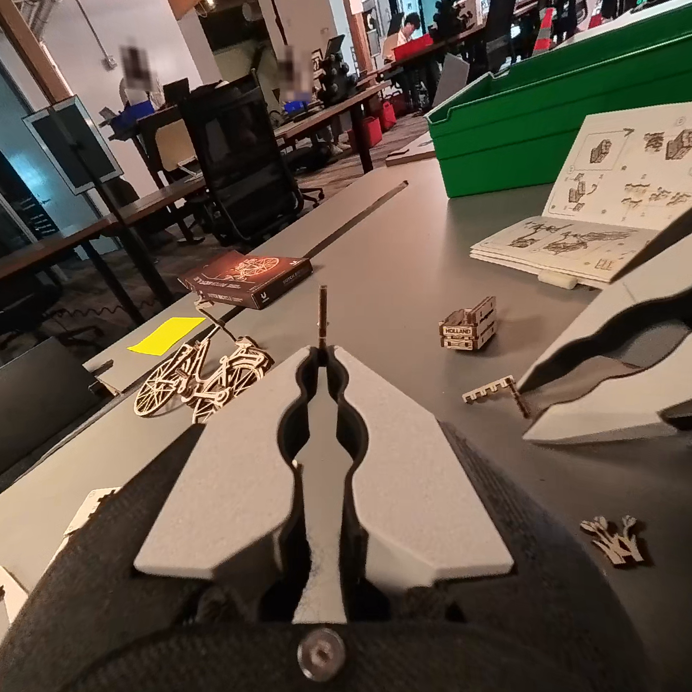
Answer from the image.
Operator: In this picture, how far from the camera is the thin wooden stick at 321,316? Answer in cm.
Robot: 15.9 cm
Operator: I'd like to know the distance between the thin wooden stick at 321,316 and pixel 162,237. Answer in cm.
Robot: 541.7 cm
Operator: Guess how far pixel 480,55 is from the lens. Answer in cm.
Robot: 417.7 cm
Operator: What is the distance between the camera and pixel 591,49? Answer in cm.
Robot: 55.8 cm
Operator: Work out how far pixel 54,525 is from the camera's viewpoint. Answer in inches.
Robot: 10.0 in
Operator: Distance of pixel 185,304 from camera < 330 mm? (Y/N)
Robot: N
